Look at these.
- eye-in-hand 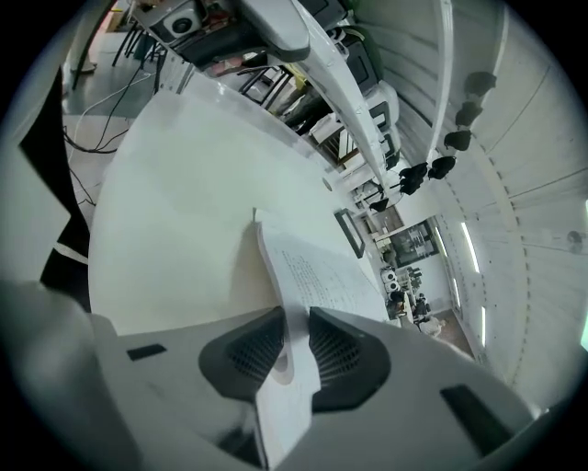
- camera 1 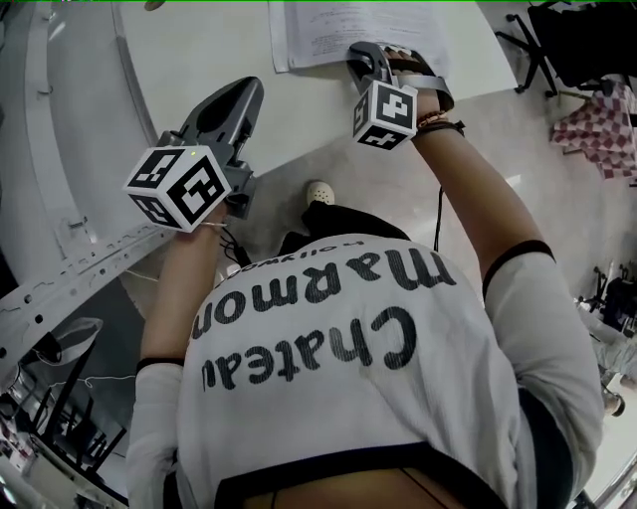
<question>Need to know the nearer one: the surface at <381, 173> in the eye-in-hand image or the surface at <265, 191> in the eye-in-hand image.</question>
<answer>the surface at <265, 191> in the eye-in-hand image</answer>
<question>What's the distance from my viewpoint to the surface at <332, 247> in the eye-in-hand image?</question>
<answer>291mm</answer>
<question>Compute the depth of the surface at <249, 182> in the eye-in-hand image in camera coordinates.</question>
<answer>190mm</answer>
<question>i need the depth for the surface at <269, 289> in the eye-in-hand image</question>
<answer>143mm</answer>
